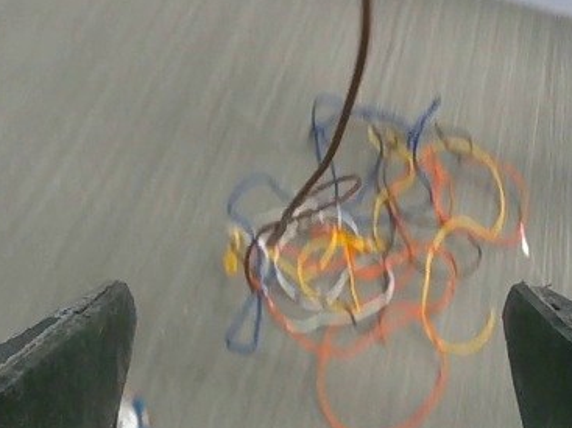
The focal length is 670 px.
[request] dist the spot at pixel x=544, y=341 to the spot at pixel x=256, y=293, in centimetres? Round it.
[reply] 36
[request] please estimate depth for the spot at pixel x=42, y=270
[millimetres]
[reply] 472
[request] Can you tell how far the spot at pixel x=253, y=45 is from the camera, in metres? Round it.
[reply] 0.60
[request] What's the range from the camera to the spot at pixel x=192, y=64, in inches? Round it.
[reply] 23
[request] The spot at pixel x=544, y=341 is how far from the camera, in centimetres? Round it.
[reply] 12
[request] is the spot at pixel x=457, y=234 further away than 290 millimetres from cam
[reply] yes
